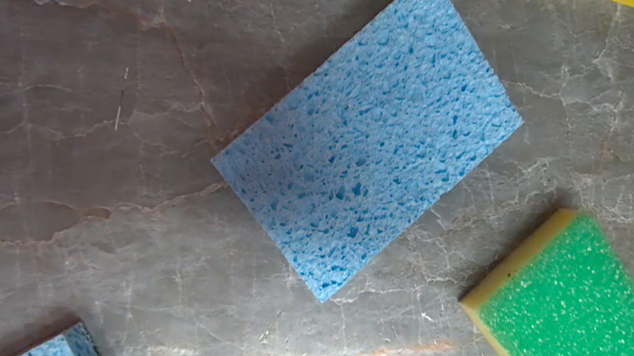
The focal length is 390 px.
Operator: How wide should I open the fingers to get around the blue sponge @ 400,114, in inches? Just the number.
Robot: 2.9
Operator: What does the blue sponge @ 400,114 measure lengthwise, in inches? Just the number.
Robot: 4.7
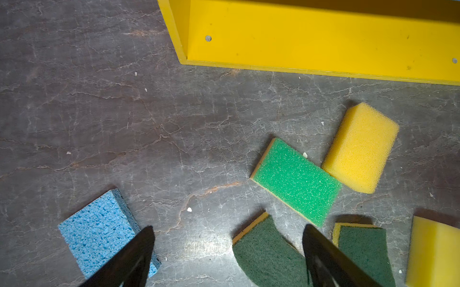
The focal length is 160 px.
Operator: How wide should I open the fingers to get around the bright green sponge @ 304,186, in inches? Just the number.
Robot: 2.6
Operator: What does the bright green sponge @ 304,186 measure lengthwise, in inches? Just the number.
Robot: 4.6
